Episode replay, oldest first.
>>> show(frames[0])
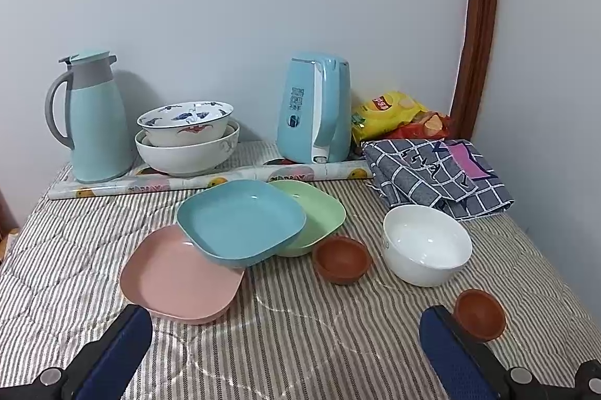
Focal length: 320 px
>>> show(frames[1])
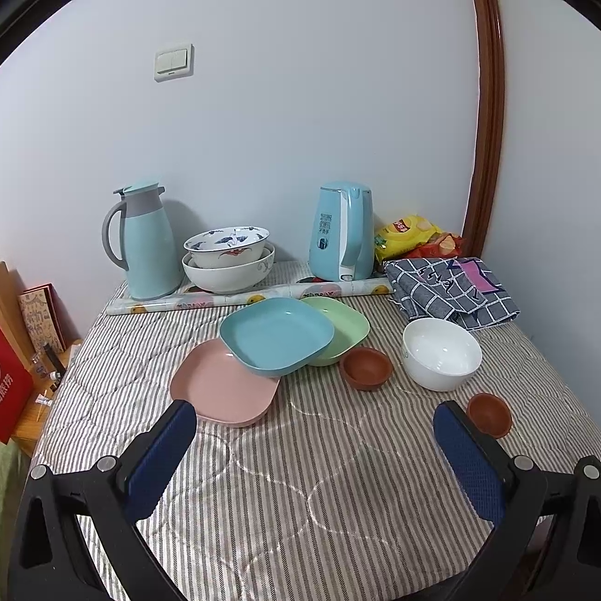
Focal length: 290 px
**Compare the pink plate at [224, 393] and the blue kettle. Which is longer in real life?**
The blue kettle

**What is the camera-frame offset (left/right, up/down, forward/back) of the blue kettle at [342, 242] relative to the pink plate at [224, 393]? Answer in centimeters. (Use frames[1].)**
17.5 centimeters right / 25.0 centimeters up / 18.6 centimeters forward

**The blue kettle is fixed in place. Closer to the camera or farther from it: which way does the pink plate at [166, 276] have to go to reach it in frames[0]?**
Farther

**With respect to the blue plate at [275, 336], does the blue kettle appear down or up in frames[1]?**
Up

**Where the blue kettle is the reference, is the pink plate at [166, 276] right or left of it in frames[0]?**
Left

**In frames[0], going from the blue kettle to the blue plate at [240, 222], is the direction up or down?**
Down

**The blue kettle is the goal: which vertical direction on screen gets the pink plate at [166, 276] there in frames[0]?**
Up

